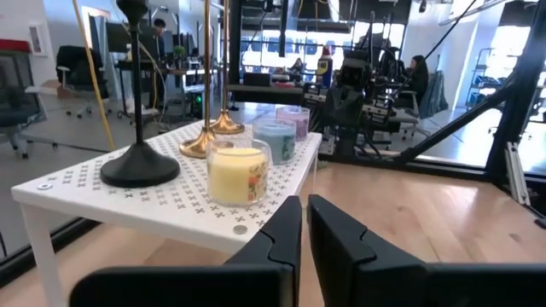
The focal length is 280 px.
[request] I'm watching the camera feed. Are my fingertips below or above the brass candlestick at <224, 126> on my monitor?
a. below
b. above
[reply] a
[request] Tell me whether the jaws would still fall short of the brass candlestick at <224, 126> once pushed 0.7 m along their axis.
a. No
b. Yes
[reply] a
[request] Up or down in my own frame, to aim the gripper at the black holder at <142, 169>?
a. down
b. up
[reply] a
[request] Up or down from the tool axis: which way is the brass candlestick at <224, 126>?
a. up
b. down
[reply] b
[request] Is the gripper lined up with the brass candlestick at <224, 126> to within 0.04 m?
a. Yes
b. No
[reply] b
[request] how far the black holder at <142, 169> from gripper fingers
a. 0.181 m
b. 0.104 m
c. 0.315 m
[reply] a
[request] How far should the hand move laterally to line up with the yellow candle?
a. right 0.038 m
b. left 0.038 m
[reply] b
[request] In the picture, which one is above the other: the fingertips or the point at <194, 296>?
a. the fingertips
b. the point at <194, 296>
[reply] a
